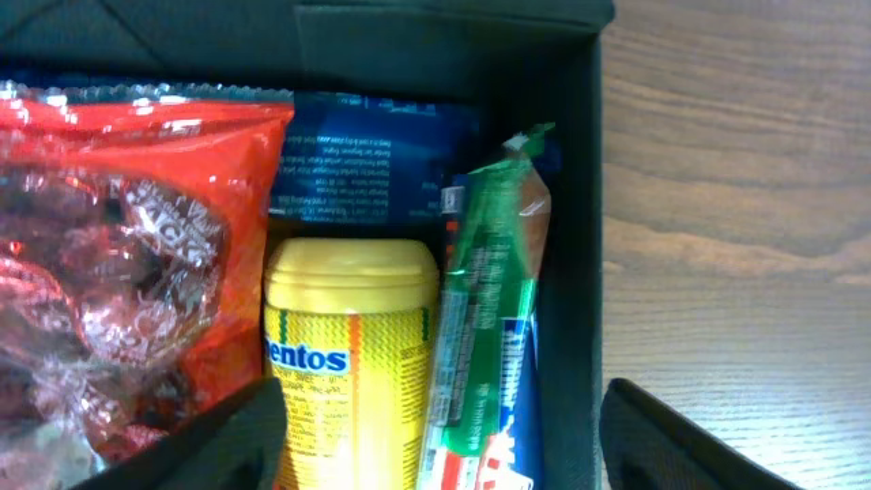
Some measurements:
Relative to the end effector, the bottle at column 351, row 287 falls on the left.
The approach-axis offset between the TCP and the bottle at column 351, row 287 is 39 mm.
